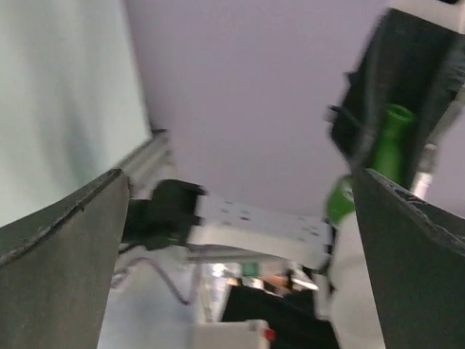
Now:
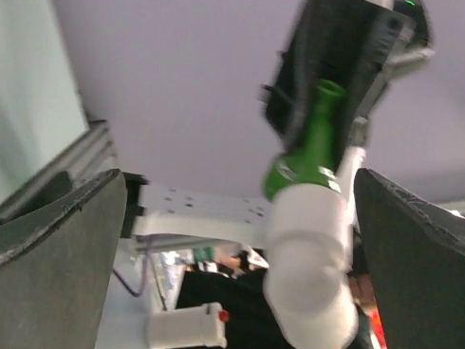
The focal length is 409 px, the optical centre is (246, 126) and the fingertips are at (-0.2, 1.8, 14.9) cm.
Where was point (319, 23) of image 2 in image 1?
[391, 47]
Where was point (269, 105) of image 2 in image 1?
[335, 126]
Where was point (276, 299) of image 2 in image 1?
[339, 321]
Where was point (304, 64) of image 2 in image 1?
[374, 88]
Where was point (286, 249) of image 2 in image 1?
[350, 271]
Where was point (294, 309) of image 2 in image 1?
[359, 334]
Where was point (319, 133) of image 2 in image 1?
[387, 158]
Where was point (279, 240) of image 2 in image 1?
[343, 261]
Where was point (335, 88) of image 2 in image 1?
[406, 114]
